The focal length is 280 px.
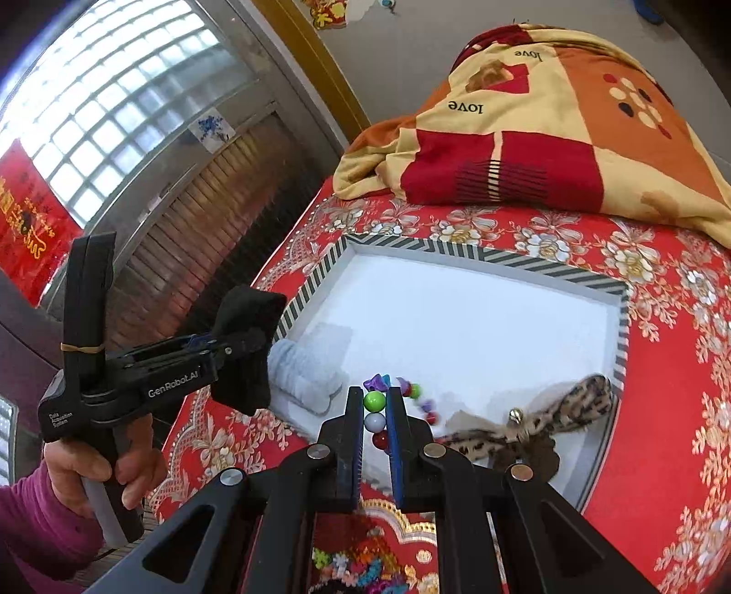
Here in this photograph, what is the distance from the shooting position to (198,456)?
0.31 m

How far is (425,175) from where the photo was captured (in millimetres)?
341

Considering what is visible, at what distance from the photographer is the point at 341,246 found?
34.9 cm

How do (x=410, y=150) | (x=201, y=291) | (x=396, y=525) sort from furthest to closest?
(x=201, y=291) > (x=410, y=150) > (x=396, y=525)

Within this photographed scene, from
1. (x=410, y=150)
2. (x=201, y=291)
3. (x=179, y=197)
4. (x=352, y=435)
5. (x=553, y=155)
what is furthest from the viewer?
(x=201, y=291)

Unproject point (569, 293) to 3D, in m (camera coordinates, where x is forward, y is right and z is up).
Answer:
(0.216, 0.191, 0.029)

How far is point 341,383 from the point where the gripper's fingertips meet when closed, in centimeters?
14.4

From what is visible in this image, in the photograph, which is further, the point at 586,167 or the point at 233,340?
the point at 586,167

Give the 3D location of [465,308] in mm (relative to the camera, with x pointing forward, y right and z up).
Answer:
(260, 94, 15)

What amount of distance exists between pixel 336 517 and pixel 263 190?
611 mm

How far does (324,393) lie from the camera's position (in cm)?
25.4

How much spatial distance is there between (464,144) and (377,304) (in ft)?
0.88

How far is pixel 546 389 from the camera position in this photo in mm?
188

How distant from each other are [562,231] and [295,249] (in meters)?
0.40

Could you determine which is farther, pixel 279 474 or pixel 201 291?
pixel 201 291

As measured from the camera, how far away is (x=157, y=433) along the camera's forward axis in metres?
0.42

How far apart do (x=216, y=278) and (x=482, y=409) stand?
1.732ft

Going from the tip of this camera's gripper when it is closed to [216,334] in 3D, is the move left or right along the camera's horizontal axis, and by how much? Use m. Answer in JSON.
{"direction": "left", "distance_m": 0.124}

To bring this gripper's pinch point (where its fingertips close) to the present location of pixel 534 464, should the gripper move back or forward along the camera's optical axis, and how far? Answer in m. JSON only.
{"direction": "forward", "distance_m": 0.020}

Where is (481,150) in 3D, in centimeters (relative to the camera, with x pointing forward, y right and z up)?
(30.5, 15.3, 23.5)

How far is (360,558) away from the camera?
16.7 cm

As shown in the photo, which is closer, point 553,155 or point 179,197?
point 553,155

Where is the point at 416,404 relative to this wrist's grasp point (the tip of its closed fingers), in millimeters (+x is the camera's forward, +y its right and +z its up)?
(102, 40, -32)

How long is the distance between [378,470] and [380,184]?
1.358ft

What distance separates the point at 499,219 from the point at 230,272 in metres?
0.51

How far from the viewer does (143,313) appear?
1.290 ft

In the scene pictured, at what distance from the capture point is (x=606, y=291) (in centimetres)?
18.3
